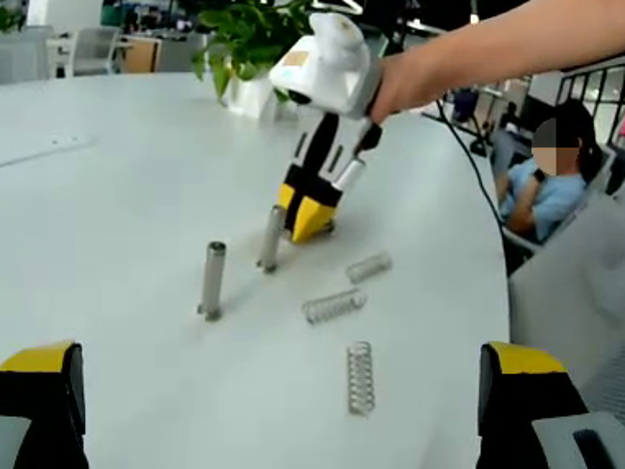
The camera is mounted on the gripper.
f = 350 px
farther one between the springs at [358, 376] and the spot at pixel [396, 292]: spot at pixel [396, 292]
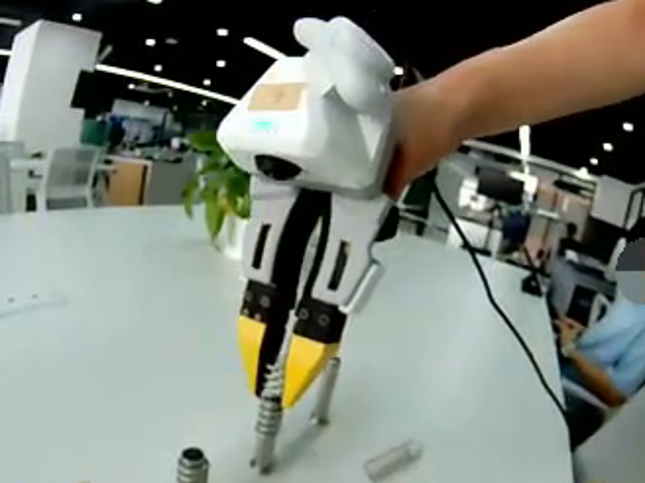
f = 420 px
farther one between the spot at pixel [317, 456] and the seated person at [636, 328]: seated person at [636, 328]
